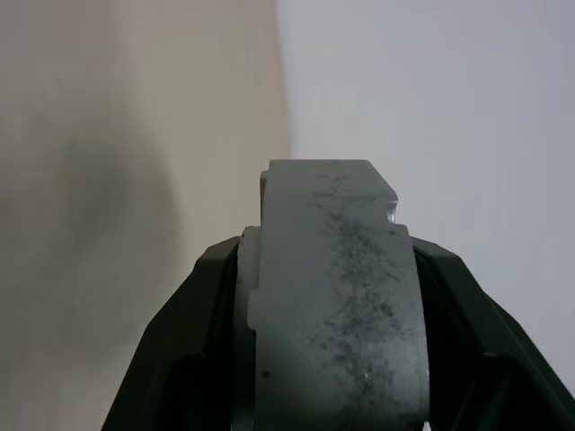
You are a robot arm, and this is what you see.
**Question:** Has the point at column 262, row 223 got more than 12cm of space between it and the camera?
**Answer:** No

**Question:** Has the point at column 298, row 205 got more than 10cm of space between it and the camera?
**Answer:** No

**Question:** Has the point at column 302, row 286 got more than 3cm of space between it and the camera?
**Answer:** Yes

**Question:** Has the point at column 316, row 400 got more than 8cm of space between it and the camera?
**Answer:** No

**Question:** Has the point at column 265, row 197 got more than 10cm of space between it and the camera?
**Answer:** No

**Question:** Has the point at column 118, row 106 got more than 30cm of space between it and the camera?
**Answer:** No

